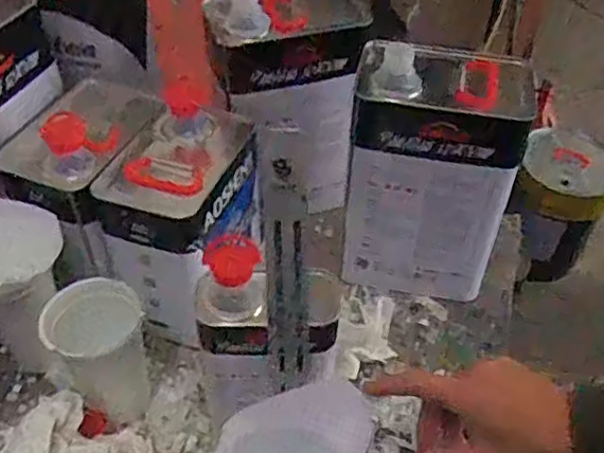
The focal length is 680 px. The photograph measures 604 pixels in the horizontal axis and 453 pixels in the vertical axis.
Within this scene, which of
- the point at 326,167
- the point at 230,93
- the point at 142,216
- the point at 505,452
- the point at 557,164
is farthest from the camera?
the point at 557,164

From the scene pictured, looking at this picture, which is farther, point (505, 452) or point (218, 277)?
point (218, 277)

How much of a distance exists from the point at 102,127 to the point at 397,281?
0.365m

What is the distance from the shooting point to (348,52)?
737mm

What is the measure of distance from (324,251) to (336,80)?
23.1 centimetres

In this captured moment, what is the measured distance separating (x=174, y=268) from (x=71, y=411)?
15.7 cm

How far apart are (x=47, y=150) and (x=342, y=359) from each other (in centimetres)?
34.9

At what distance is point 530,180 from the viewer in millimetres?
1665

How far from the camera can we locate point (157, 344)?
0.724 metres

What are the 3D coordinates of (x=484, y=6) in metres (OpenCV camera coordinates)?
(0.289, -0.348, 1.071)

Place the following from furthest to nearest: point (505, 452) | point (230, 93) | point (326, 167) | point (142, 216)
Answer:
point (326, 167) > point (230, 93) > point (142, 216) > point (505, 452)

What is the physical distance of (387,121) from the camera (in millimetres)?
636

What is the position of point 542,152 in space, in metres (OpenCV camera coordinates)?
(0.592, -0.182, 1.656)

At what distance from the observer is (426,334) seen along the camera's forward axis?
2.459 ft

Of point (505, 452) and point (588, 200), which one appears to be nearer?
point (505, 452)

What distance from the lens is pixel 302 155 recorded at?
0.819 metres

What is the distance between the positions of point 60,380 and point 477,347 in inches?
17.41

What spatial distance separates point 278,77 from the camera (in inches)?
29.20

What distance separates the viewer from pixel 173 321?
0.706 meters

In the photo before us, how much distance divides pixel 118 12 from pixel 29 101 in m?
0.151

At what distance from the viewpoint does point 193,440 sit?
25.60 inches

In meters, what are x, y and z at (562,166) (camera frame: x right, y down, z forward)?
(0.657, -0.151, 1.694)
